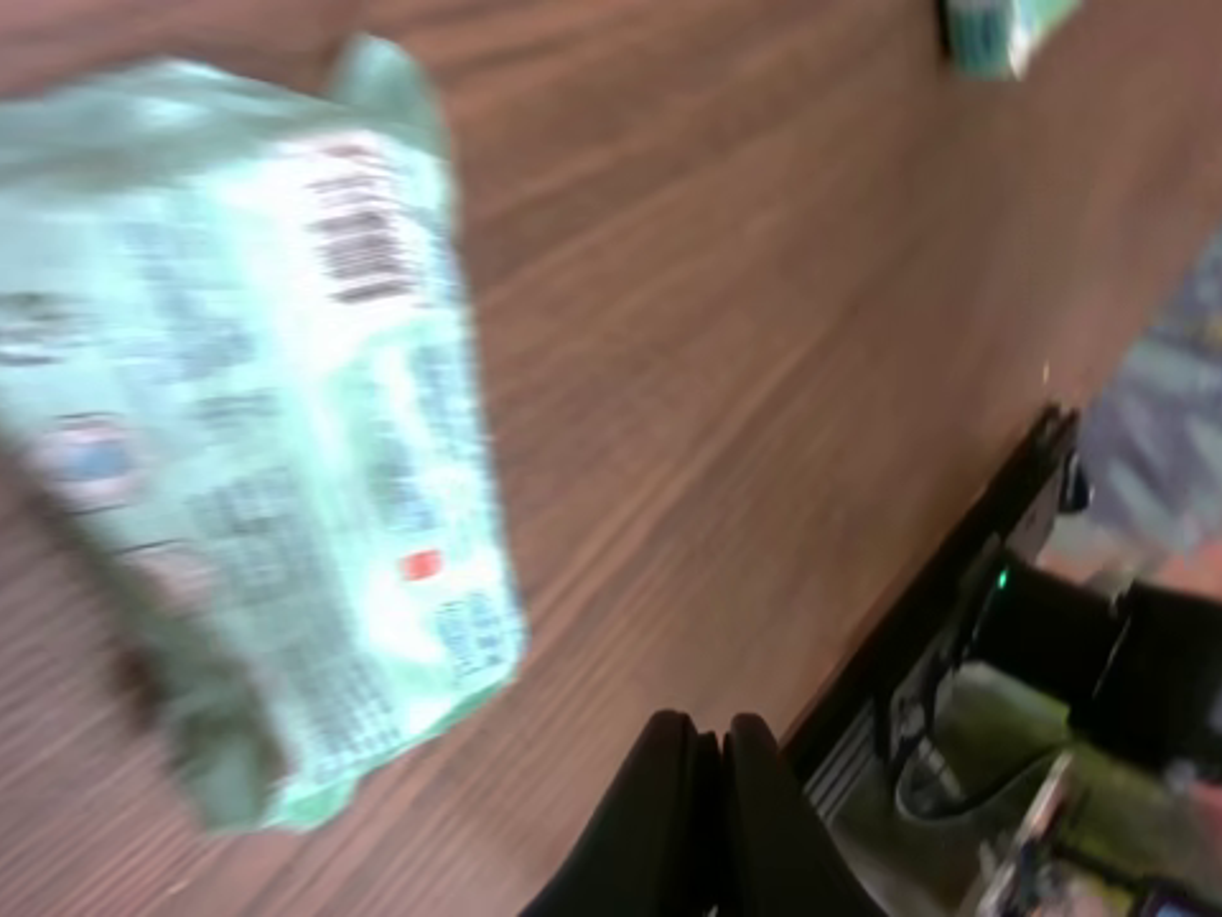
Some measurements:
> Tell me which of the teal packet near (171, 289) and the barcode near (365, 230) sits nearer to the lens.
Going with the teal packet.
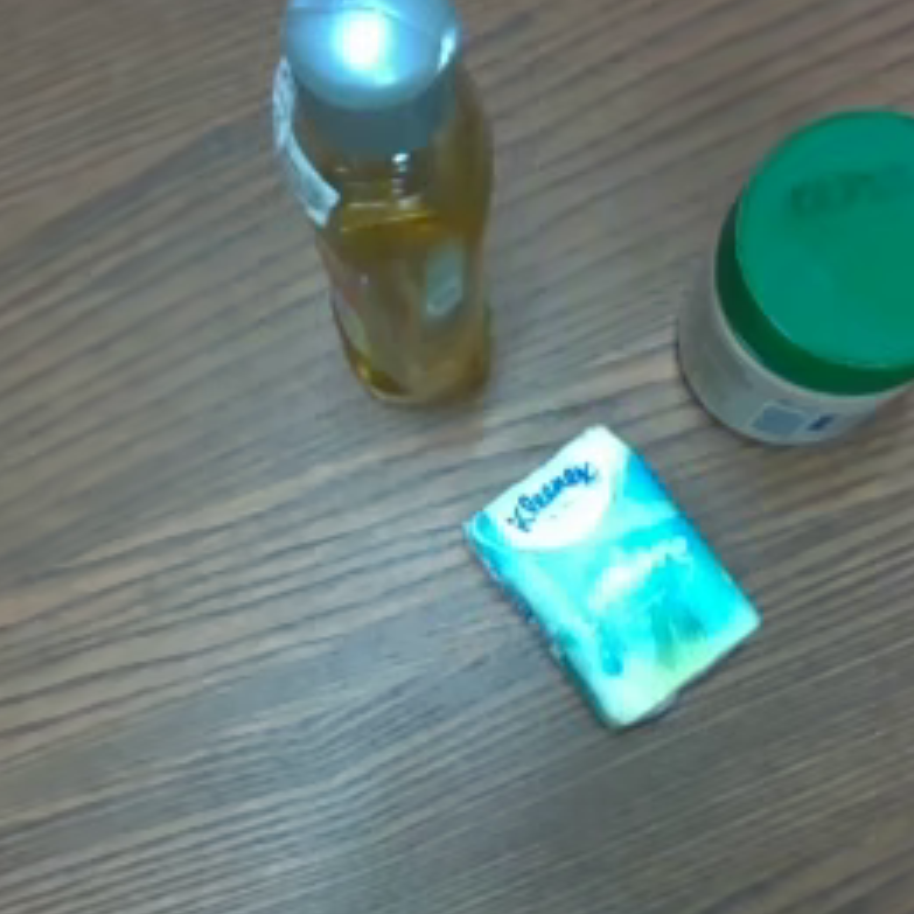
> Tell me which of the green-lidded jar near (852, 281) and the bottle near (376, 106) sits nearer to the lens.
Going with the bottle.
